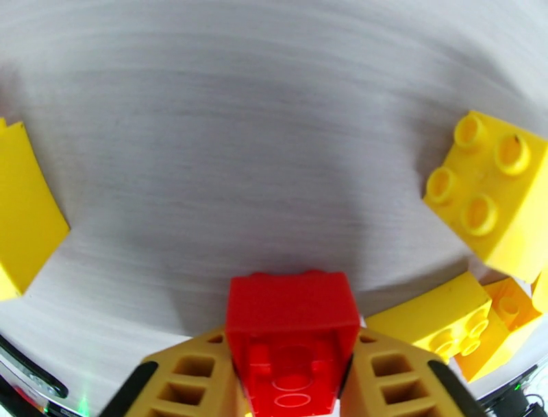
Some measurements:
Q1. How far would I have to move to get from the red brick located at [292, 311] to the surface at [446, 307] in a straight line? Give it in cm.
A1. 6.1 centimeters or so.

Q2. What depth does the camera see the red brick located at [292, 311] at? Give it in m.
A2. Around 0.064 meters.

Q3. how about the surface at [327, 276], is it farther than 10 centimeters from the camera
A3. No.

